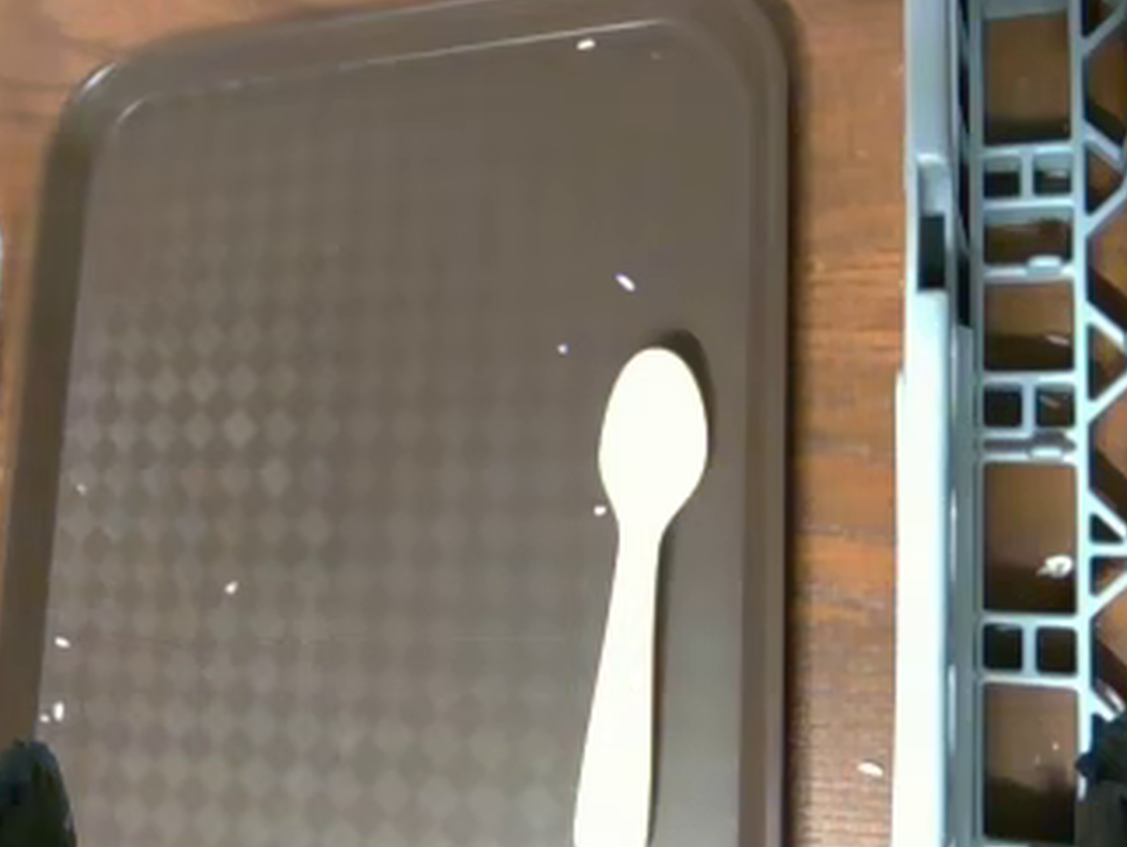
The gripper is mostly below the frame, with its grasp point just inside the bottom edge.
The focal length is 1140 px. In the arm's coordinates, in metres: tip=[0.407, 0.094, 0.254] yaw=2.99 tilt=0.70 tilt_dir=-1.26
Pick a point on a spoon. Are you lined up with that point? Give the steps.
Spoon: pixel (652, 421)
Spot straight below the gripper: (865, 695)
Error right in the image ≈ -0.060 m
Error up in the image ≈ 0.083 m
Image right, in the arm's axes = (cos(yaw), sin(yaw)) = (cos(2.99), sin(2.99)) = (-0.989, 0.151)
Image up, in the arm's axes = (-sin(yaw), cos(yaw)) = (-0.151, -0.989)
Move = error right × image right + error up × image up = -0.060 × (-0.989, 0.151) + 0.083 × (-0.151, -0.989) = (0.047, -0.091) m
Target = tip + move = (0.407, 0.094) + (0.047, -0.091) = (0.454, 0.003) m
Distance to move = √(0.047² + (-0.091)²) = 0.102 m
Lined up (within 0.02 m)? 0.102 ≥ 0.02, so no
